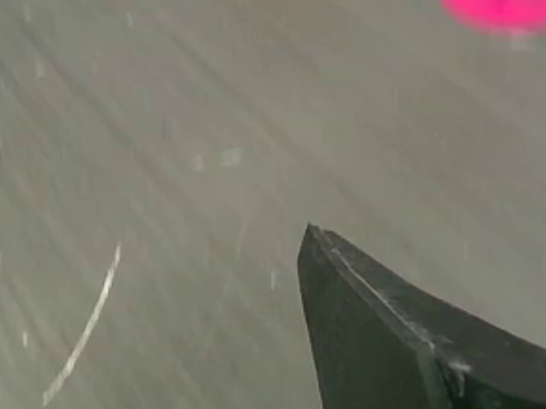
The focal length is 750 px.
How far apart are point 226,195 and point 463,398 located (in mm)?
294

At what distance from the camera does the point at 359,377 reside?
113mm

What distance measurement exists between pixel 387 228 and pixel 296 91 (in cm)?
9.8

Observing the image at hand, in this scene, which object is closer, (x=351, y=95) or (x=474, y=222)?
(x=474, y=222)

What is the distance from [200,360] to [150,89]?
16.6 cm

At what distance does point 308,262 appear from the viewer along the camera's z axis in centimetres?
14.8

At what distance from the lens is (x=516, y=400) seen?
0.068 meters

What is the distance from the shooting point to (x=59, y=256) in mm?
346

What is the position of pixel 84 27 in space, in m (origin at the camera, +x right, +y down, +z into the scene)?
(-0.117, -0.110, 0.446)

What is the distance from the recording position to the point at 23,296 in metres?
0.334

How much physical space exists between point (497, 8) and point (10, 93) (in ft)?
0.936

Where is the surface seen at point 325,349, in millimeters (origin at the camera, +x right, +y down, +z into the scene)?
(9, 25, 136)

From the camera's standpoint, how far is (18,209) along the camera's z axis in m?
0.364

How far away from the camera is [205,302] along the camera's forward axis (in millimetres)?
332

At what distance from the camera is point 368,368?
0.357ft

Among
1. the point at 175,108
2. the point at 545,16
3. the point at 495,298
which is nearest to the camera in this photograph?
the point at 495,298

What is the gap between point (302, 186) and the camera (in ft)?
1.215

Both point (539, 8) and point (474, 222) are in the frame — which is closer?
point (474, 222)

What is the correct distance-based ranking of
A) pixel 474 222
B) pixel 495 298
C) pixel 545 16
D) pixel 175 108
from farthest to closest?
pixel 545 16 → pixel 175 108 → pixel 474 222 → pixel 495 298

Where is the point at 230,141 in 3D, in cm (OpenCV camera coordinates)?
(-2.3, -3.3, 38.8)

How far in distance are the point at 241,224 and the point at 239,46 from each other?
127mm

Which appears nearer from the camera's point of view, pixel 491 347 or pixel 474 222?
pixel 491 347

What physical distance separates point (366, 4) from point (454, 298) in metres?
0.199
